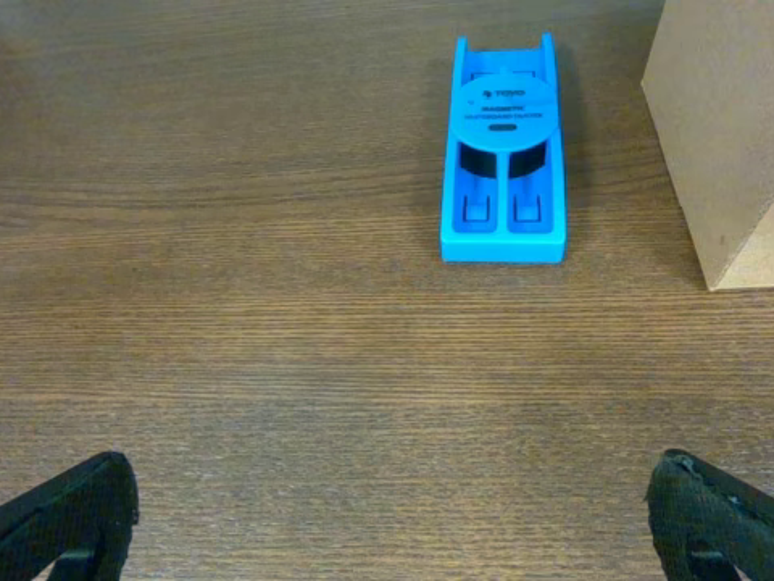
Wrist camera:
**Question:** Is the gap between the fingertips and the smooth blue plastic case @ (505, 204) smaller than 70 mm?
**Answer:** No

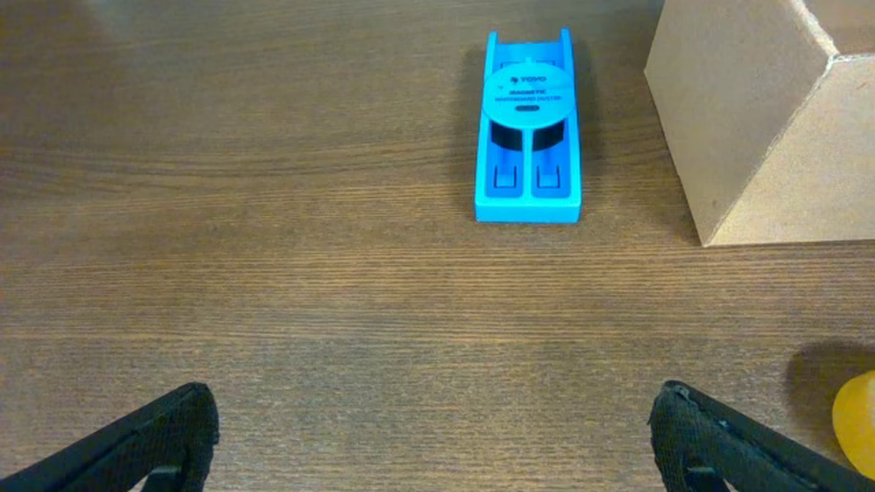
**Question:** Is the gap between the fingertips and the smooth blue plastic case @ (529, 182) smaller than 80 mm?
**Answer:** No

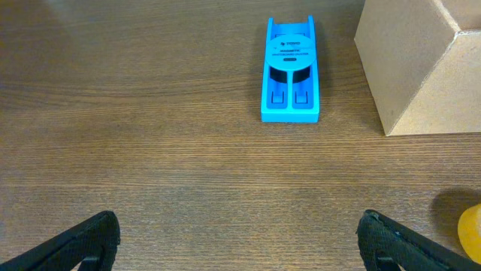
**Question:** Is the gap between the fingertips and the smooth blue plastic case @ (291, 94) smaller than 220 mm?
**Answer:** Yes

